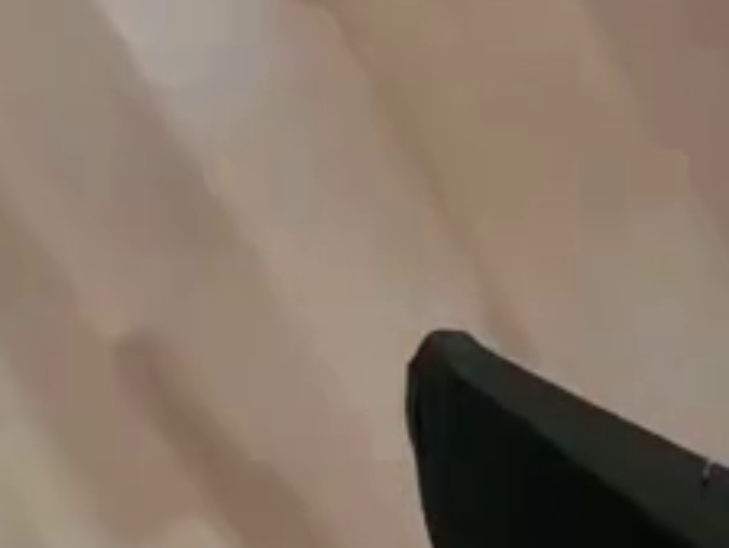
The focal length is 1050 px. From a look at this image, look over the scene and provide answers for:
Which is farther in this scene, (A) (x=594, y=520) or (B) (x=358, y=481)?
(B) (x=358, y=481)

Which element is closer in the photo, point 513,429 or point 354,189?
point 513,429

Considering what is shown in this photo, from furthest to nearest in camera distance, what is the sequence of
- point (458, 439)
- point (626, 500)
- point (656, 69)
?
point (656, 69), point (458, 439), point (626, 500)

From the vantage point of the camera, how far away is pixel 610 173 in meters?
0.253

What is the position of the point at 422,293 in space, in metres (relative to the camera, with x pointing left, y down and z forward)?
(-0.012, 0.004, 0.257)

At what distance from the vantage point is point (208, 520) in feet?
0.877

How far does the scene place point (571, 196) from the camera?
0.254 metres

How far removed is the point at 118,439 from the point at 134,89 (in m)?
0.087

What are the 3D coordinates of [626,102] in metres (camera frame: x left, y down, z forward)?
(-0.056, -0.038, 0.250)

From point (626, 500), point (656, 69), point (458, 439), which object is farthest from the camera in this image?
point (656, 69)

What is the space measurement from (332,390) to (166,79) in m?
0.084

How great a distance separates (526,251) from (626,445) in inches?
6.72

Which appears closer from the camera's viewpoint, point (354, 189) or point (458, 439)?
point (458, 439)

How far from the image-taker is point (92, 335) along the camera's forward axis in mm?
255

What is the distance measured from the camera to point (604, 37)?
0.247 meters

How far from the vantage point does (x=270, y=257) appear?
25.3cm

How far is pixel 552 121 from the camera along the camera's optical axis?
0.250 m

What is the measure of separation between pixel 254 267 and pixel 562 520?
175 millimetres

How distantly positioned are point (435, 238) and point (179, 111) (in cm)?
6.6

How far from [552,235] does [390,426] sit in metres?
0.059

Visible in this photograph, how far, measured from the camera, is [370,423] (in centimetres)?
26.4

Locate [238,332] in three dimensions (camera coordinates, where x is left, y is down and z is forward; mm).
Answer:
(31, 14, 257)

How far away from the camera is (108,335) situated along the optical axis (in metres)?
0.255
